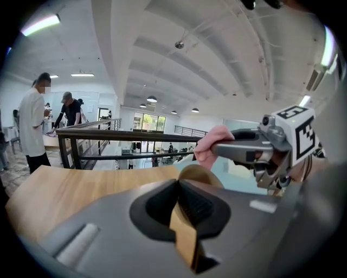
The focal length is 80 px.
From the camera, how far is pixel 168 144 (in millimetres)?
8430

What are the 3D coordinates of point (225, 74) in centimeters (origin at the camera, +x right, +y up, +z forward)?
(231.5, 302.9, 292.0)

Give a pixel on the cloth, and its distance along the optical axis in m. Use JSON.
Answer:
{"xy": [208, 144], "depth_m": 0.137}

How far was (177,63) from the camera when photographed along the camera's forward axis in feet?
9.447

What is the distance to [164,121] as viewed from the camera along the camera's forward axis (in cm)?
740.1

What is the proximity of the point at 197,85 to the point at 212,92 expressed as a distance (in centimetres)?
128.3

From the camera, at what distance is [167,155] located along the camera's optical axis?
0.975 m

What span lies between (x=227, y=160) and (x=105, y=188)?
1.461 meters

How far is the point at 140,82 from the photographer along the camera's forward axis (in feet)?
14.262

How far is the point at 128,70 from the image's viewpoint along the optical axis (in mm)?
3037

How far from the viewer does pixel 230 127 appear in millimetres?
5856

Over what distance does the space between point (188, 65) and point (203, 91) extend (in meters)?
2.652

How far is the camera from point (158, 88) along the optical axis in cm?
507.9

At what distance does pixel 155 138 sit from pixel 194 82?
4.941 meters

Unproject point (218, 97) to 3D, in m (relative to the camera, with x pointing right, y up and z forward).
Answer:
(3.115, 2.992, 5.226)

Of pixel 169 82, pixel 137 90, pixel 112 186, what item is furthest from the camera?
pixel 137 90

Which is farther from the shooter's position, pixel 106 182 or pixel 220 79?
pixel 220 79

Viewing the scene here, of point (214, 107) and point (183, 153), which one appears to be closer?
point (183, 153)
